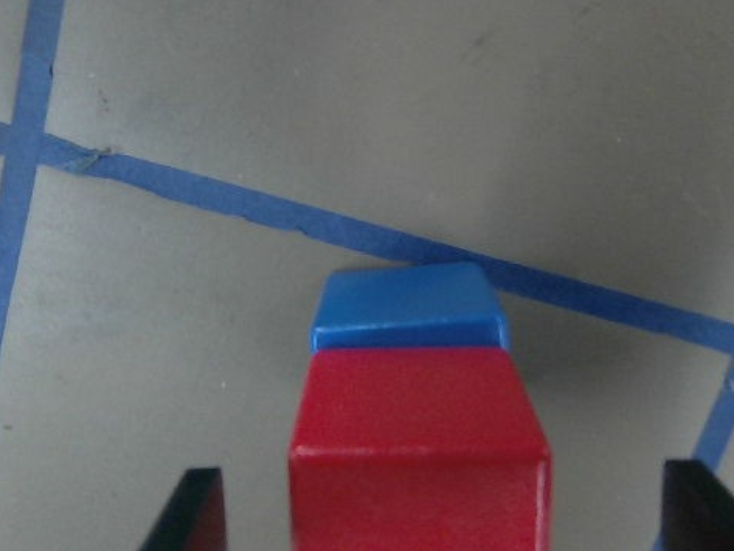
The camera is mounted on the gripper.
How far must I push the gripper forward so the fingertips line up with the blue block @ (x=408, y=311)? approx. 0.030 metres
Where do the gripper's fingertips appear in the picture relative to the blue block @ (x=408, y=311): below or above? below
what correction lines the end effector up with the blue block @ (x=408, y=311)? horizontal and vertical left by 0.006 metres, then up by 0.033 metres
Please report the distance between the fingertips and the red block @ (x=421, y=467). approx. 0.028 metres
